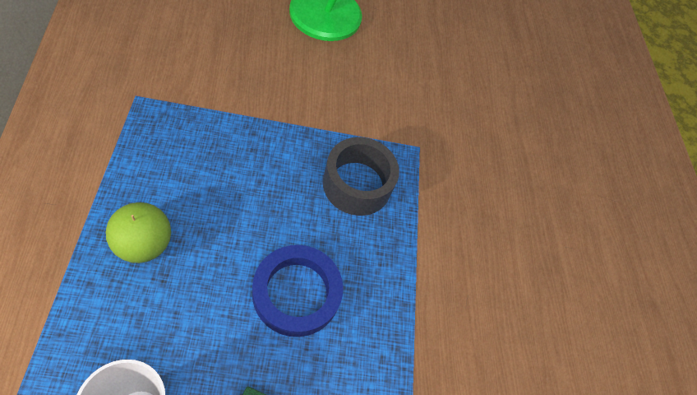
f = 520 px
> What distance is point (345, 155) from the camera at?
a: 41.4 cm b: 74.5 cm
b
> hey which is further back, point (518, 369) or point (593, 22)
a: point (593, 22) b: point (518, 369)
a
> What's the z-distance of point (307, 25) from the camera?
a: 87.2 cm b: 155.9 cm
a
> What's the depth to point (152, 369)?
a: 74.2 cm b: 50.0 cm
b
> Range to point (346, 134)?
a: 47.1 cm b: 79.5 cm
b
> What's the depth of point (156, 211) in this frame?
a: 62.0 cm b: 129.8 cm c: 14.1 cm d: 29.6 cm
a
